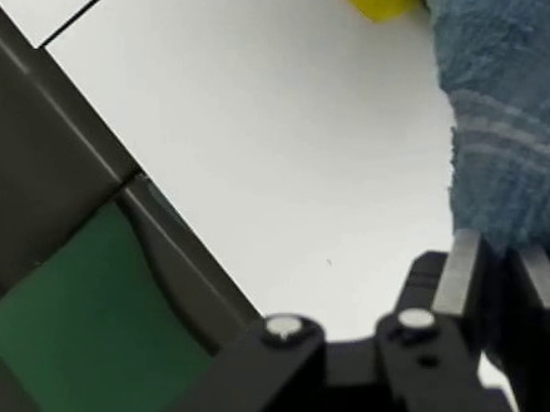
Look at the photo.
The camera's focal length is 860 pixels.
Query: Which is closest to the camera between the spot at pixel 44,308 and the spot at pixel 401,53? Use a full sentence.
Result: Of the spot at pixel 44,308 and the spot at pixel 401,53, the lower depth value goes to the spot at pixel 401,53.
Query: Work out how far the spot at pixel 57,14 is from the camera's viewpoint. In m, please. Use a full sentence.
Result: The estimated depth of the spot at pixel 57,14 from the camera is 0.814 meters.
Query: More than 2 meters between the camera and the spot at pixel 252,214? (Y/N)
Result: N
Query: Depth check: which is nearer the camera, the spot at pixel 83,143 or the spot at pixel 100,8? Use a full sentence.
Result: Comparing the spot at pixel 83,143 and the spot at pixel 100,8, the smaller distance from the camera belongs to the spot at pixel 100,8.
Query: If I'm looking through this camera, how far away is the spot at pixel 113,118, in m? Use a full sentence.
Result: Judging by eye, the spot at pixel 113,118 is 0.857 meters from the camera.
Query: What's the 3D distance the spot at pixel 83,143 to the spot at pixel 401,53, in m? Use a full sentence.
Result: Going straight from the spot at pixel 83,143 to the spot at pixel 401,53 covers 0.812 meters.
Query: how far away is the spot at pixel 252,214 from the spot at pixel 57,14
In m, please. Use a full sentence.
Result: distance from the spot at pixel 57,14 to the spot at pixel 252,214 is roughly 0.266 meters
